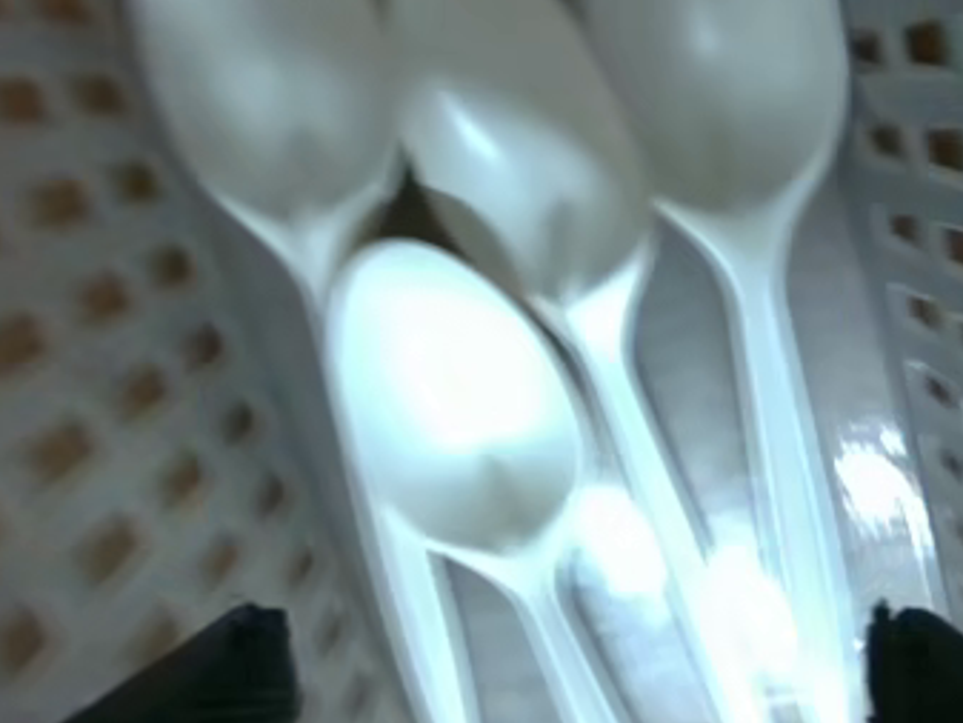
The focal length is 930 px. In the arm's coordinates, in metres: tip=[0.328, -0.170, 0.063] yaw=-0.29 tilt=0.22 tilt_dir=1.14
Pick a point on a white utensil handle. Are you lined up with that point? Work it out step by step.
White utensil handle: at (598, 715)
Going straight down, the gripper lands at: (550, 421)
Gap right in the image ≈ 0.010 m
Gap up in the image ≈ -0.063 m
Image right, in the arm's axes = (cos(yaw), sin(yaw)) = (cos(-0.29), sin(-0.29)) = (0.958, -0.286)
Image up, in the arm's axes = (-sin(yaw), cos(yaw)) = (0.286, 0.958)
Move = gap right × image right + gap up × image up = 0.010 × (0.958, -0.286) + (-0.063) × (0.286, 0.958) = (-0.008, -0.063) m
Target = tip + move = (0.328, -0.170) + (-0.008, -0.063) = (0.320, -0.233) m
Length of the move = √((-0.008)² + (-0.063)²) = 0.064 m
Lined up (within 0.02 m)? 0.064 ≥ 0.02, so no
